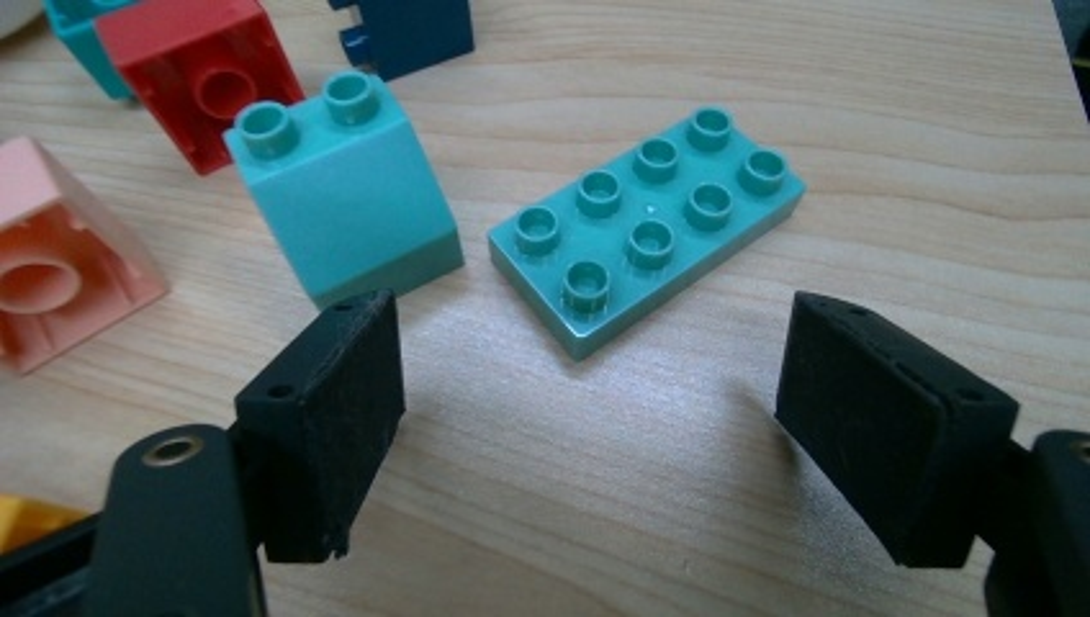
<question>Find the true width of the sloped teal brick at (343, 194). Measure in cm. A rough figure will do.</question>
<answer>3 cm</answer>
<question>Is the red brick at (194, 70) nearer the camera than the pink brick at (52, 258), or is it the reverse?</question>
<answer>The pink brick, I think.</answer>
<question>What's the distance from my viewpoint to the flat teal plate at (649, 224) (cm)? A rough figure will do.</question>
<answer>The camera is 11 cm from the flat teal plate at (649, 224).</answer>
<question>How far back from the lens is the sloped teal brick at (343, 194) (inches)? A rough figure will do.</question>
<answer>It's roughly 4 in from the lens.</answer>
